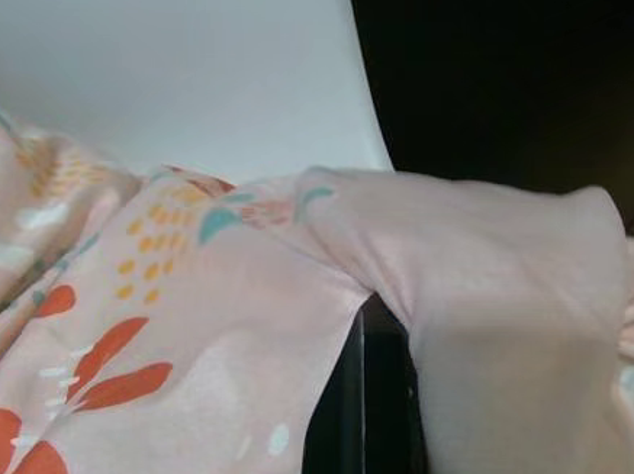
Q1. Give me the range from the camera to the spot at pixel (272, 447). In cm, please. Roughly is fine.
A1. approx. 10 cm

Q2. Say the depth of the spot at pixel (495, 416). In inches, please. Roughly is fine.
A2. approx. 3 in

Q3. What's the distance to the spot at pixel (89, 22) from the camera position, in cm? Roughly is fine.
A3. approx. 36 cm

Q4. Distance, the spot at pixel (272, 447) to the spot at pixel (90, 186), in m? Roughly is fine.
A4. approx. 0.16 m

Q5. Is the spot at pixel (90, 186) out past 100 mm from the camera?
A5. yep

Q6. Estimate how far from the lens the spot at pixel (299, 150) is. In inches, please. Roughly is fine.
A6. approx. 18 in

